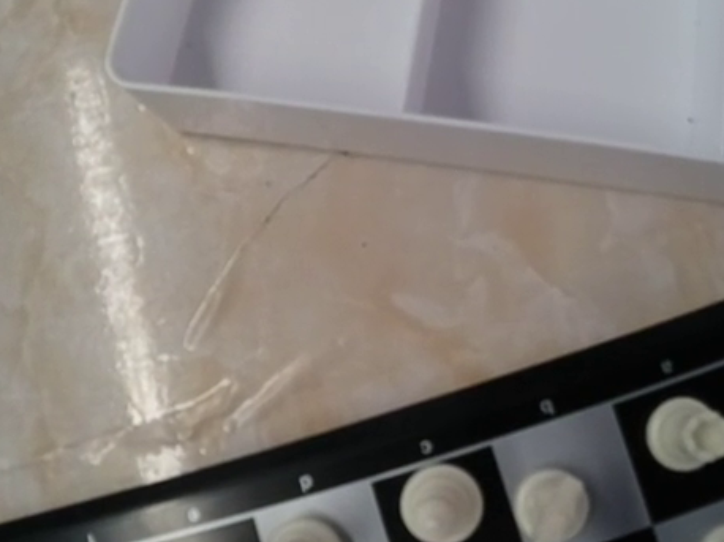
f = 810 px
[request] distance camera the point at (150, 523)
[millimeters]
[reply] About 207 millimeters.
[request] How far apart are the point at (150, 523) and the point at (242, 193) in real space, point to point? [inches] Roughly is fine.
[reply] Looks like 4 inches.
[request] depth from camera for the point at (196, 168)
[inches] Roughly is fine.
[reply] The camera is 9 inches from the point at (196, 168).
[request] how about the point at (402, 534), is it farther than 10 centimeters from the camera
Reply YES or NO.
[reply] YES
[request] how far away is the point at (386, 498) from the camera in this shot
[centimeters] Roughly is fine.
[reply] About 20 centimeters.
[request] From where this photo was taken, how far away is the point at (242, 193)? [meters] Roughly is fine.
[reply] Depth: 0.24 meters.
